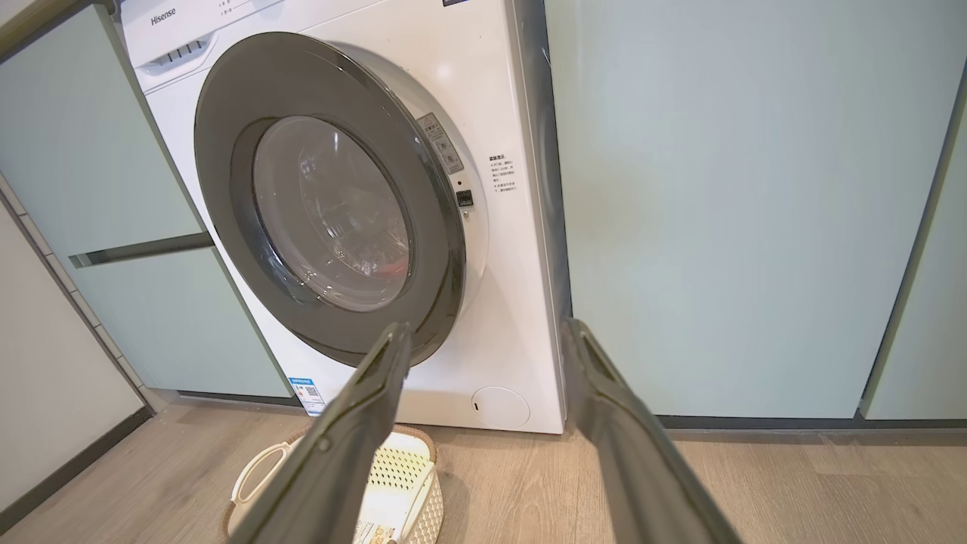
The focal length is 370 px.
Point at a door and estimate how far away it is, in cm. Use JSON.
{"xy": [227, 136], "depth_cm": 55.3}
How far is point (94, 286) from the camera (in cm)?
87.8
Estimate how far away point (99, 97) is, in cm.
60.3
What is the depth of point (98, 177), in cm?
69.3
